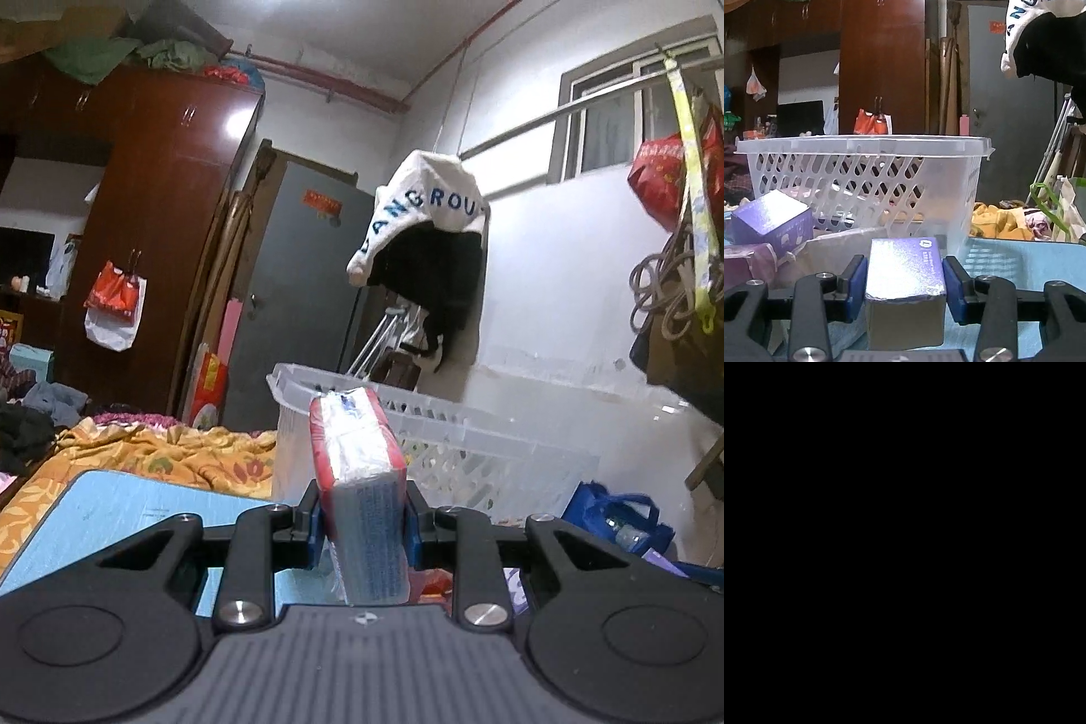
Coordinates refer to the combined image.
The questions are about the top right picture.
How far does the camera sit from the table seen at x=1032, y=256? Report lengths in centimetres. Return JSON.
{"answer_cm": 33.1}

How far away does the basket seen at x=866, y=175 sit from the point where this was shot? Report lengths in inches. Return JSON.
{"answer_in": 11.3}

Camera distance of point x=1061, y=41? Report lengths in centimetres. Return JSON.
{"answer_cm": 115.9}

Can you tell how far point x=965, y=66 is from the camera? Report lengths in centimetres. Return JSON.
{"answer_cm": 276.6}

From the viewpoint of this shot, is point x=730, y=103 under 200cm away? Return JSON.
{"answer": false}

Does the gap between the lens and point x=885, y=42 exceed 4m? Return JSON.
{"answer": false}

